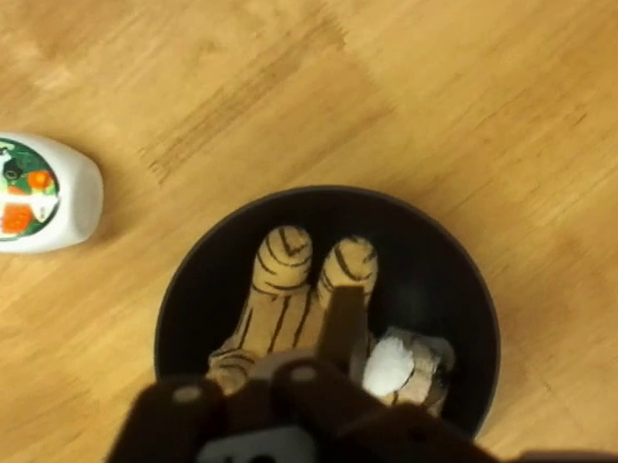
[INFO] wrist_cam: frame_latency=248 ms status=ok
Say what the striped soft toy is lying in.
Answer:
The striped soft toy is lying in a bowl.
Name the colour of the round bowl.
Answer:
The round bowl is black.
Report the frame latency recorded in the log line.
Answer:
The frame latency is 248 ms.
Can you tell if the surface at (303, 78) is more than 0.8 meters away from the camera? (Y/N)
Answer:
N
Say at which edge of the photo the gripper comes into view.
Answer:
The gripper comes into view at the bottom edge.
